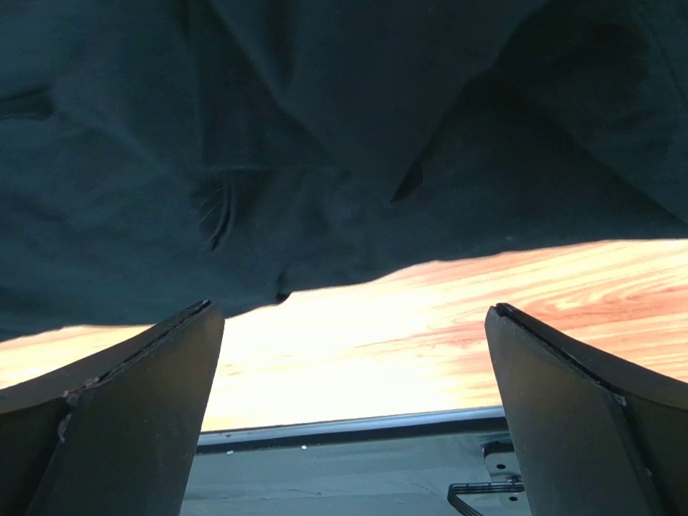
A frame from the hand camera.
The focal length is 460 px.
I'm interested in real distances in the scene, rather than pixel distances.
Distance from the spot at pixel (368, 237) to the spot at pixel (244, 395)?
Answer:
That's roughly 17.9 centimeters.
Please tell me the depth of the spot at pixel (11, 453) as seen from the camera.
Answer:
It's roughly 6.1 centimeters from the lens.
Is the separation between the spot at pixel (368, 237) and the camera under 30 centimeters? Reply YES or NO.
Answer:
YES.
Quick one: depth of the spot at pixel (517, 220)?
Answer:
That's 20.7 centimeters.
Between the spot at pixel (143, 34) and the spot at pixel (523, 43), how far is it?
Answer:
It comes to 15.4 centimeters.
